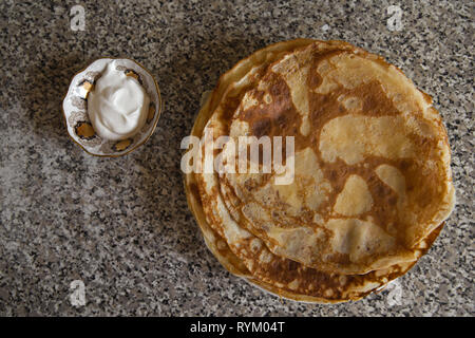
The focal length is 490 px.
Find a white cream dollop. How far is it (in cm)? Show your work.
Location: (117, 105)
Edge pixels: (115, 61), (119, 138)
Span in pixels = √((119 − 115)² + (138 − 61)²) = 77 px
Physical span ≈ 6.8 cm
Depth = focal length × physical span ÷ span in pixels = 490 × 6.8 ÷ 77 = 43.3 cm
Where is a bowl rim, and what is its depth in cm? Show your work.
Location: (156, 118)
Edge pixels: (65, 127), (159, 89)
Span in pixels = √((159 − 65)² + (127 − 89)²) = 101 px
Physical span ≈ 9.2 cm
Depth = focal length × physical span ÷ span in pixels = 490 × 9.2 ÷ 101 = 44.6 cm
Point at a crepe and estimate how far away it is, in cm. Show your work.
Location: (338, 188)
Edge pixels: (319, 300), (327, 42)
Span in pixels = √((327 − 319)² + (300 − 42)²) = 258 px
Physical span ≈ 22.3 cm
Depth = focal length × physical span ÷ span in pixels = 490 × 22.3 ÷ 258 = 42.4 cm
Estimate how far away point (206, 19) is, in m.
0.479
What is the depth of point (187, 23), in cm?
48.0
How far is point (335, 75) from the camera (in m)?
0.420
